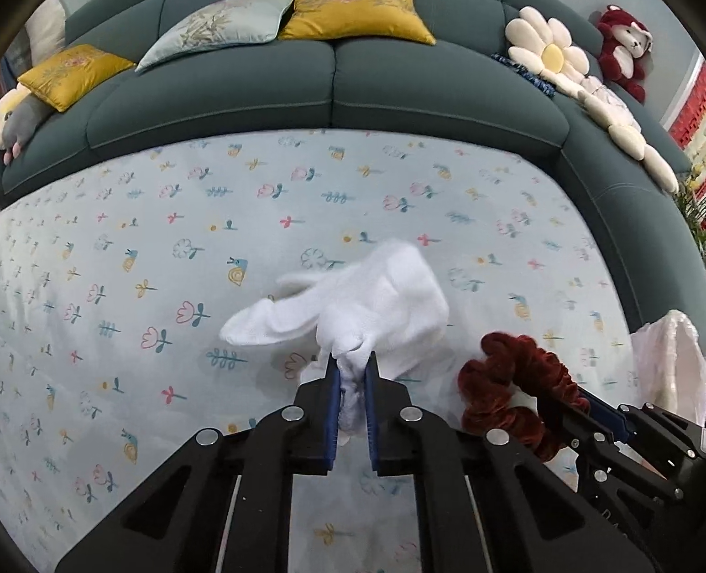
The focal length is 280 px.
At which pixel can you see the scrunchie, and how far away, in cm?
(511, 383), 13.2 cm

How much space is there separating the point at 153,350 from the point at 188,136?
24.37 inches

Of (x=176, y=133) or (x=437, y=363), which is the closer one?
(x=437, y=363)

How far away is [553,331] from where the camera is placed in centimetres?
16.8

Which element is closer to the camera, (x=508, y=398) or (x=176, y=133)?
(x=508, y=398)

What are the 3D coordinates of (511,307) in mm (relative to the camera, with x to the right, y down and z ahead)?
(111, 15, 174)

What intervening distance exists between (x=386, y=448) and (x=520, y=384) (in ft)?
0.341

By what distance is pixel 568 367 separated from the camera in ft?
0.512

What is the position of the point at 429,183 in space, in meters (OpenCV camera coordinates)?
(0.065, -0.087, 0.222)

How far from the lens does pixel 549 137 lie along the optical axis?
576 mm

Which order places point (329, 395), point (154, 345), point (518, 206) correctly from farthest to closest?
point (518, 206) > point (154, 345) > point (329, 395)

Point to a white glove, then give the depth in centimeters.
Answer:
(379, 301), 13.5 centimeters

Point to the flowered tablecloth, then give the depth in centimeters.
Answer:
[169,246], 17.3 centimeters

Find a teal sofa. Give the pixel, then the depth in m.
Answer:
[333,82], 0.499 m

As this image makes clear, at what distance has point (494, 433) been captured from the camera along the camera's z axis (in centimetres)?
6.5

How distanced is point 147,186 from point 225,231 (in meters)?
0.117

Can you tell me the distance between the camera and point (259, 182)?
0.206 m

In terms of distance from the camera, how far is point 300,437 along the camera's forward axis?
0.070 metres

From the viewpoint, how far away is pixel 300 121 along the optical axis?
0.560 metres

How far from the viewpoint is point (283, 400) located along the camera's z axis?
0.449ft
